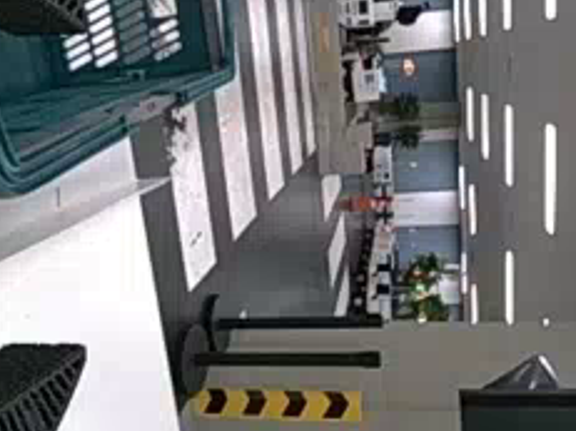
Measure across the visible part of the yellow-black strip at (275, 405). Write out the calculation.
True span: about 76.7 cm
Opposite edges: (195, 403), (360, 408)
Apparent span = sqrt((360 - 195)^2 + (408 - 403)^2) = 165 px
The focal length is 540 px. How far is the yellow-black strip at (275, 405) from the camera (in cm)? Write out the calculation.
Distance from the camera = focal length * true span / apparent span = 540 * 76.7 / 165 = 251.0 cm
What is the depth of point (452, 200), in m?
11.812
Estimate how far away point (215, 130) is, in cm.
306.0
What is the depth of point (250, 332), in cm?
323.8
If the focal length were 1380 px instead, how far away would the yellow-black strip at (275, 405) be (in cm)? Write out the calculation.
Distance from the camera = focal length * true span / apparent span = 1380 * 76.7 / 165 = 641.5 cm
